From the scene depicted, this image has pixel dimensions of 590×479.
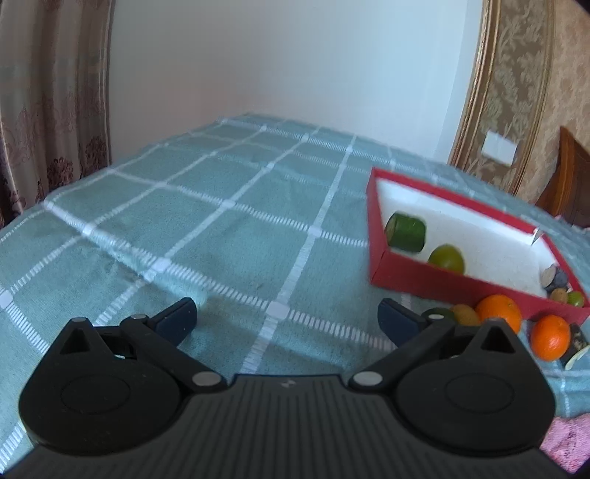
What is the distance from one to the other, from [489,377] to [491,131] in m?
1.014

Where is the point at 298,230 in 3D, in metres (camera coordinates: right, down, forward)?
(0.010, -0.003, 0.252)

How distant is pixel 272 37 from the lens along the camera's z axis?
682 mm

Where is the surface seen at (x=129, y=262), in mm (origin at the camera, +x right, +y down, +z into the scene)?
(-116, 21, 179)

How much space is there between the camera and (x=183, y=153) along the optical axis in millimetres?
368

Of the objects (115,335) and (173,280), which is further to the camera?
(173,280)

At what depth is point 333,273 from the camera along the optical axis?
210 millimetres

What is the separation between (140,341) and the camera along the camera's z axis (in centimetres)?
7.5

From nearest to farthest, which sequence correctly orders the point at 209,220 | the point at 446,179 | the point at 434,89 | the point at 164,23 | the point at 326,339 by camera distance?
the point at 326,339, the point at 209,220, the point at 446,179, the point at 164,23, the point at 434,89

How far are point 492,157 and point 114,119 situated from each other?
137.4 centimetres

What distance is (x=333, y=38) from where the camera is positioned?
0.679 metres

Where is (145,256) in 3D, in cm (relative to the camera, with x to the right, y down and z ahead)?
(-10.7, 1.7, 18.6)

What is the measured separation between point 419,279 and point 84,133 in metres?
1.058

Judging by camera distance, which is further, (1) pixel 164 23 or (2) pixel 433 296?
(1) pixel 164 23

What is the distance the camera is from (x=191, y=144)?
0.405 metres

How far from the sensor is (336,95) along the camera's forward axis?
77.8 cm

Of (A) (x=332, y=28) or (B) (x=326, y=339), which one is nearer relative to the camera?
(B) (x=326, y=339)

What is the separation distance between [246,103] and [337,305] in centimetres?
78.6

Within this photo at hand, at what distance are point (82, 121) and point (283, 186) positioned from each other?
34.27 inches

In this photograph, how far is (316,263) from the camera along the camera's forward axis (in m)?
0.217

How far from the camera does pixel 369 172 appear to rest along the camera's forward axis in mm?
426

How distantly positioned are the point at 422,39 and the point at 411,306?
2.940 ft

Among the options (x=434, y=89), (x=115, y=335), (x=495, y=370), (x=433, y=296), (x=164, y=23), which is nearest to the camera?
(x=495, y=370)
